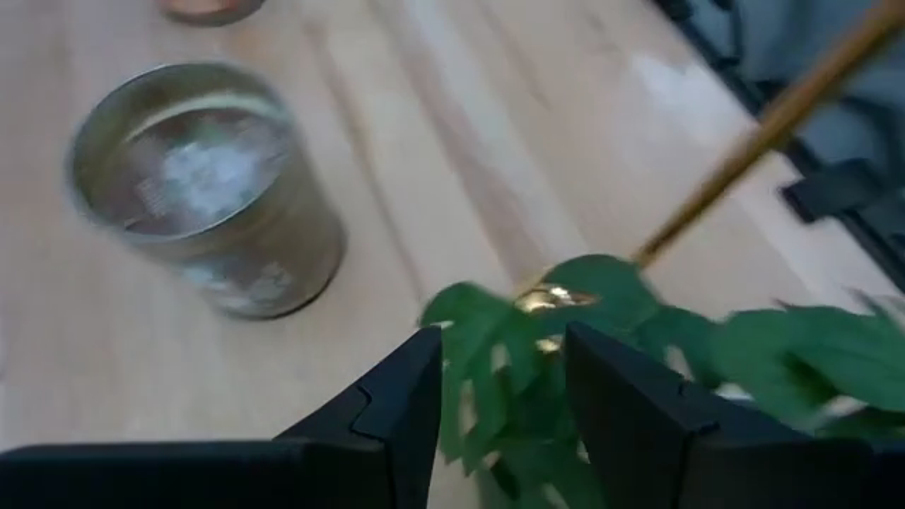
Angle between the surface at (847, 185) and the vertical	87°
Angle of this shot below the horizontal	66°
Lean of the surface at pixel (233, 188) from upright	82°
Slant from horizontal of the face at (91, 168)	53°
